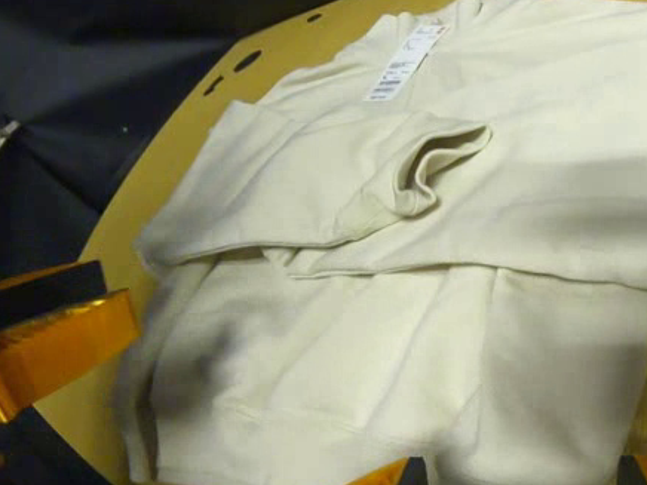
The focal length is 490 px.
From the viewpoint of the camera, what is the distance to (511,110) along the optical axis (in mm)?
269

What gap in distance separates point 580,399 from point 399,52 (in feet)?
1.282

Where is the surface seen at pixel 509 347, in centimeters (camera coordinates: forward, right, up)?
(17.7, 7.4, -4.9)

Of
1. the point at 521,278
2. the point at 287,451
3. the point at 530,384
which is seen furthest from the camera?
the point at 287,451

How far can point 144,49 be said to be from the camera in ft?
2.638

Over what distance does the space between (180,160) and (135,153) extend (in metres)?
0.419

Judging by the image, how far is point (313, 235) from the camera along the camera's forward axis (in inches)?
11.31

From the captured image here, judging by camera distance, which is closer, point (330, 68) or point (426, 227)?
point (426, 227)

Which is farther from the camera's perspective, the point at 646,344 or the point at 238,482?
the point at 238,482

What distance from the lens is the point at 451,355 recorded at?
0.192m

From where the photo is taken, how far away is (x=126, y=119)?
911mm

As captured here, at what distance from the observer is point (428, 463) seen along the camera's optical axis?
0.561 ft

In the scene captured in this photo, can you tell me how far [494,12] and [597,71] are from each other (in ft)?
0.622

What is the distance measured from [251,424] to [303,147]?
7.88 inches

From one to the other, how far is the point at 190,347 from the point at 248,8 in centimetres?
65.8

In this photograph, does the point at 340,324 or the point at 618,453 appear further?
the point at 340,324

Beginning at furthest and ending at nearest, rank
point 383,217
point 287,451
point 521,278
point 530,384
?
point 383,217, point 287,451, point 521,278, point 530,384

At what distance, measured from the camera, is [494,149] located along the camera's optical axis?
0.254 m

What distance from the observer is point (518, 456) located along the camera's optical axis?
148 millimetres

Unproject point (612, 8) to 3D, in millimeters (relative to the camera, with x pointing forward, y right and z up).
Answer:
(298, 214, 230)

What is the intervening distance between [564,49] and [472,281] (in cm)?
23.1

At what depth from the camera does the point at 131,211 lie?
0.607 meters

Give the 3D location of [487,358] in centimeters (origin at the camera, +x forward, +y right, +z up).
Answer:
(18.0, 6.5, -5.4)
